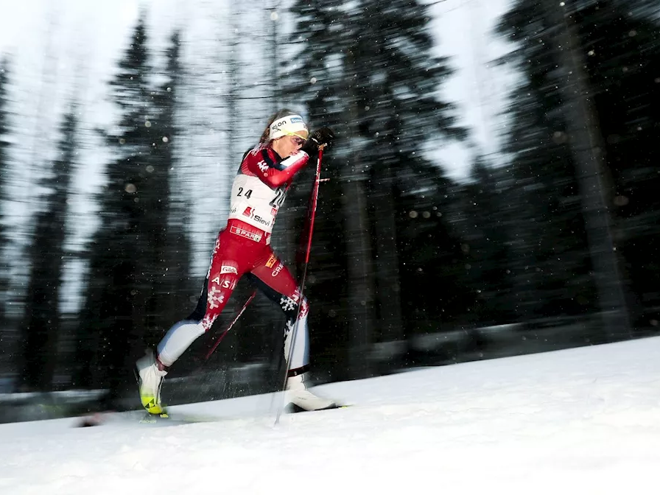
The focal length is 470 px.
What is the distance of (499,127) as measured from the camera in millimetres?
11228

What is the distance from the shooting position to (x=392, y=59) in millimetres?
10221

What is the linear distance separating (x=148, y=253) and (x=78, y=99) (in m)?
4.37

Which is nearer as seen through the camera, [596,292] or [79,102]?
[596,292]

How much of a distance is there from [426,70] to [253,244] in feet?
31.3

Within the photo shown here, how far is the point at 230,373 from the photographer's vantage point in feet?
37.2

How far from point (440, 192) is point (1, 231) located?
12027mm

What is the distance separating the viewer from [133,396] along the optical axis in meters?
12.4

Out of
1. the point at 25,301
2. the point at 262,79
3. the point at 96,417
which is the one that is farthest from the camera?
the point at 25,301

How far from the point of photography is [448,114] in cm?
1135

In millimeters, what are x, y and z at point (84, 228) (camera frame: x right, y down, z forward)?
(-6952, -532, 12934)

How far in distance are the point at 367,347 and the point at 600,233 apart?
3.62 metres

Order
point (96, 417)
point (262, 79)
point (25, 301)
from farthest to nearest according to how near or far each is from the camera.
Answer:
point (25, 301), point (262, 79), point (96, 417)

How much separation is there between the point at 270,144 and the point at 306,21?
23.6ft

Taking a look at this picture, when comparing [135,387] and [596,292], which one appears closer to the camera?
[596,292]

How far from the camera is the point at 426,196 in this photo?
38.4 ft

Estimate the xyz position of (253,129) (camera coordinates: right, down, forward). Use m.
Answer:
(-1.68, -2.57, 10.10)

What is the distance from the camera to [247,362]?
11914mm

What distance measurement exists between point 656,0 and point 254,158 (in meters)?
10.1

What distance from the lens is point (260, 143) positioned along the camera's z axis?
3.18m

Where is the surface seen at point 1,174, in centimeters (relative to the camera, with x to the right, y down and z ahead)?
(-972, -215, 1340)

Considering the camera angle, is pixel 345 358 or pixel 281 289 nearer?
pixel 281 289

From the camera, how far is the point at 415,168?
11.3 meters
